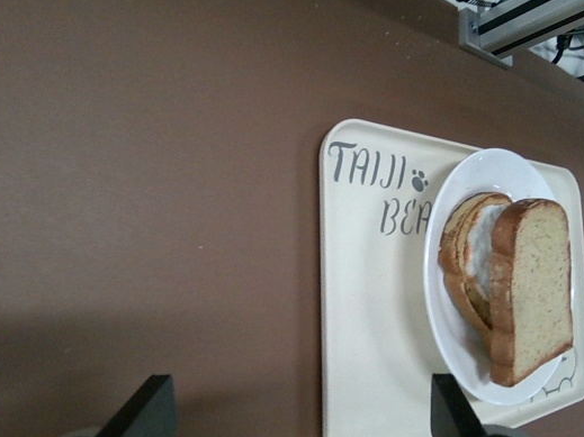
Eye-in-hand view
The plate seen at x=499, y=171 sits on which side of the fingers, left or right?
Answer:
Right.
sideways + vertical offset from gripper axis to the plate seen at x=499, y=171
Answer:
Right 165 millimeters and up 85 millimeters.
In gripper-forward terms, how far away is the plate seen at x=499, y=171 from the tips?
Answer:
247 millimeters.
